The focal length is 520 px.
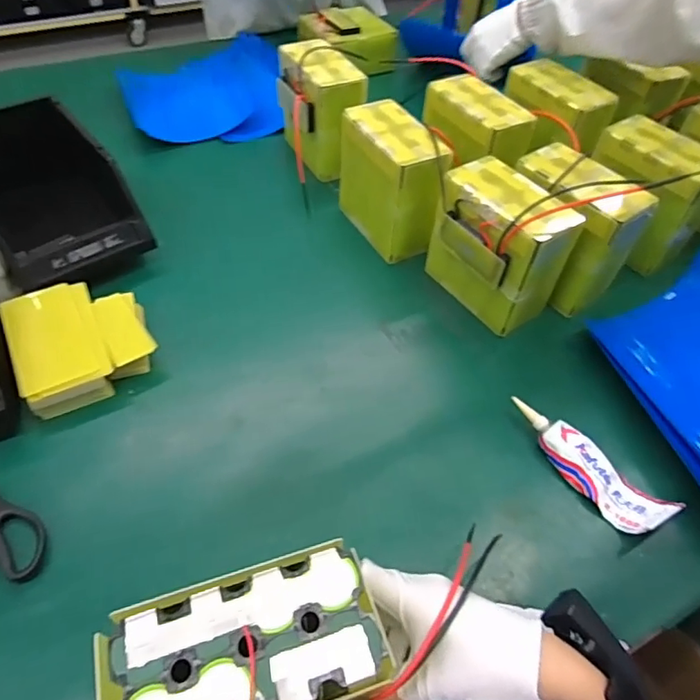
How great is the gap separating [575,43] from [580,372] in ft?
1.601

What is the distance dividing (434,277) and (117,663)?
1.743 ft

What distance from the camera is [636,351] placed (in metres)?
0.588

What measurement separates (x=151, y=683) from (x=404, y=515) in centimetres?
24.8

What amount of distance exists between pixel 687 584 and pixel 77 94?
48.59 inches

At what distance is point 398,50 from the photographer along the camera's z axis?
1.037m

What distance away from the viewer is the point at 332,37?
0.973 m

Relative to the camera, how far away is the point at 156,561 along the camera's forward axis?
43.2cm

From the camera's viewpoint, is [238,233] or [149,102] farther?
[149,102]

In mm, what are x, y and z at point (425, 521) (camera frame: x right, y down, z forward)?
(67, 152, 459)

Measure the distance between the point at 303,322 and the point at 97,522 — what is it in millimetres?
289

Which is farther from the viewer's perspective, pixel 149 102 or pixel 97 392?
pixel 149 102

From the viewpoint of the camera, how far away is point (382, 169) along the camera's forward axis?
0.601 meters

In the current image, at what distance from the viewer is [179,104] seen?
0.860 m

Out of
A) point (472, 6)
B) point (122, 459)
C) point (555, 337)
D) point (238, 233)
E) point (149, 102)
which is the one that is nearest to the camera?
point (122, 459)

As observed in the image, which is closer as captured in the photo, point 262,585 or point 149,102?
point 262,585

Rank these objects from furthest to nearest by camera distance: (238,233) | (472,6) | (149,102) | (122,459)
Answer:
(472,6)
(149,102)
(238,233)
(122,459)

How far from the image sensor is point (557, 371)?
22.54 inches

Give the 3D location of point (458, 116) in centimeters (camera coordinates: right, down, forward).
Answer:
(14.1, -30.4, 67.4)

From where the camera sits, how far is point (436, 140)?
0.609 meters

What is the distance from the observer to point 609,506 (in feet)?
1.588

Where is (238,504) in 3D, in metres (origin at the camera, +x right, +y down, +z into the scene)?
(-0.099, 0.138, 0.462)

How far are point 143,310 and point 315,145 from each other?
35.9 centimetres
